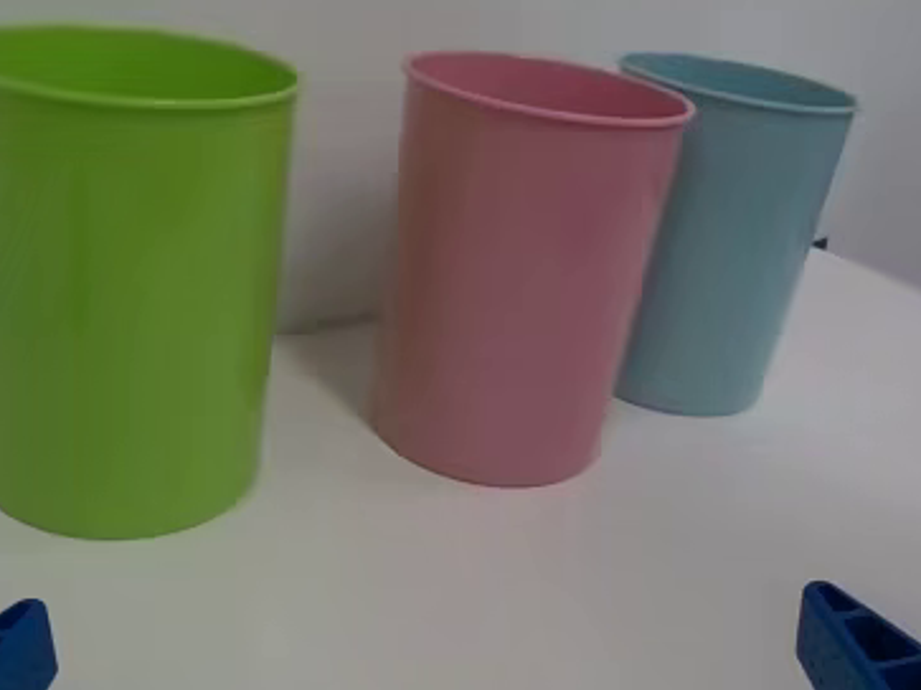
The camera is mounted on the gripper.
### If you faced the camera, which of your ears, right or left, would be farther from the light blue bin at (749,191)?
Right

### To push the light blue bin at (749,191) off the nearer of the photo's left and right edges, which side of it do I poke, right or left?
Left

